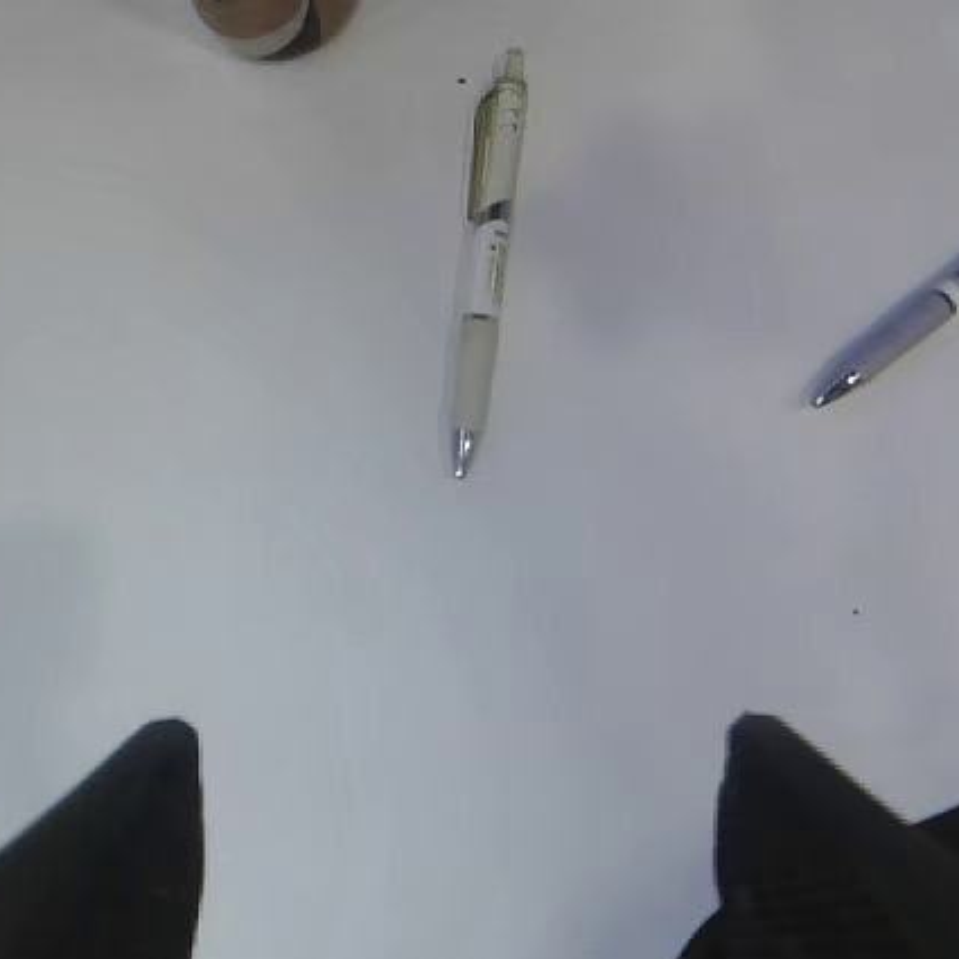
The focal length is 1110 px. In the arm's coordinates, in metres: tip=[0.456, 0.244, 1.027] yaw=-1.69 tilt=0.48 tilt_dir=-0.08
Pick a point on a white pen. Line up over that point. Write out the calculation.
White pen: at (499, 118)
Where the gripper would land: (464, 684)
Error right in the image: about 0.010 m
Error up in the image: about 0.191 m
Image right, in the arm's axes = (cos(yaw), sin(yaw)) = (cos(-1.69), sin(-1.69)) = (-0.119, -0.993)
Image up, in the arm's axes = (-sin(yaw), cos(yaw)) = (0.993, -0.119)
Move = error right * image right + error up * image up = 0.010 * (-0.119, -0.993) + 0.191 * (0.993, -0.119) = (0.188, -0.033) m
Goal = tip + move = (0.456, 0.244) + (0.188, -0.033) = (0.644, 0.211) m
Length of the move = sqrt(0.188^2 + (-0.033)^2) = 0.191 m
Lined up before moving (within 0.02 m)? 0.191 >= 0.02, so no
